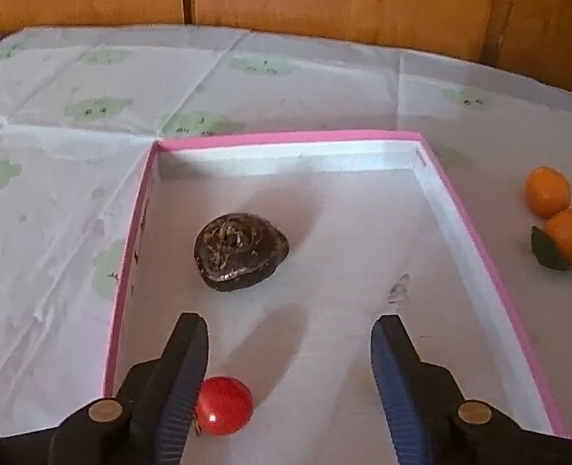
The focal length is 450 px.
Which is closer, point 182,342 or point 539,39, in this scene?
point 182,342

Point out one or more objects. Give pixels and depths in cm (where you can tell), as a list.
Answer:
- small red fruit (223, 406): 17.6 cm
- dark brown water chestnut (239, 251)
- pink-rimmed white tray (474, 237): 23.9 cm

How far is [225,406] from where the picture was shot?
176 millimetres

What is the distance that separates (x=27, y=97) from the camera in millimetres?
402

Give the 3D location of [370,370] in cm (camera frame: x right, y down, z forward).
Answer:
(4.2, 6.9, 21.2)

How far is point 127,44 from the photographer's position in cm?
48.0

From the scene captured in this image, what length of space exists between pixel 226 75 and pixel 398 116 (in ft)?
0.558

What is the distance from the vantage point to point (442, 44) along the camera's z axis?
0.489 m

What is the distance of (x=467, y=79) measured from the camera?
1.452 feet

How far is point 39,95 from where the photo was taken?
40.2cm

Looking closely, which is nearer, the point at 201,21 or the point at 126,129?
the point at 126,129

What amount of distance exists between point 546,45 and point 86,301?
21.77 inches

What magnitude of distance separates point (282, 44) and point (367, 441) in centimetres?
42.4

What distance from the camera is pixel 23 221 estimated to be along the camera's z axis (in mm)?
280

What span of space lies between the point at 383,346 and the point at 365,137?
223mm

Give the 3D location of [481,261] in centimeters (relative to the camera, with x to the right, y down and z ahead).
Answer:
(10.6, 1.7, 22.9)

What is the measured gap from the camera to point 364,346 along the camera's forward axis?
0.727ft

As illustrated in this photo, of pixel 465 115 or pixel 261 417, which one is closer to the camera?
pixel 261 417
